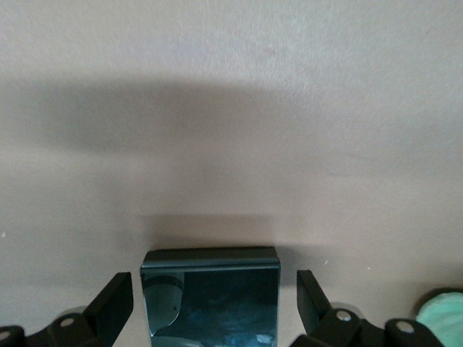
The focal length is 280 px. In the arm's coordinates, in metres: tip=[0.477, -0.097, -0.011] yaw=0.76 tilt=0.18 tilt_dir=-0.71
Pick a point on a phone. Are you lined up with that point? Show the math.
Phone: pixel (210, 296)
Where the gripper would land: (214, 276)
Error right in the picture ≈ -0.001 m
Error up in the picture ≈ 0.006 m, after correcting for the viewing angle (in raw pixels, the point is below the landing spot)
Picture right, in the arm's axes = (cos(yaw), sin(yaw)) = (cos(0.76), sin(0.76)) = (0.725, 0.689)
Picture up, in the arm's axes = (-sin(yaw), cos(yaw)) = (-0.689, 0.725)
Move = error right × picture right + error up × picture up = -0.001 × (0.725, 0.689) + 0.006 × (-0.689, 0.725) = (-0.005, 0.004) m
Target = tip + move = (0.477, -0.097) + (-0.005, 0.004) = (0.472, -0.093) m
Distance to move = √((-0.005)² + 0.004²) = 0.006 m
Lined up (within 0.02 m)? 0.006 < 0.02, so yes
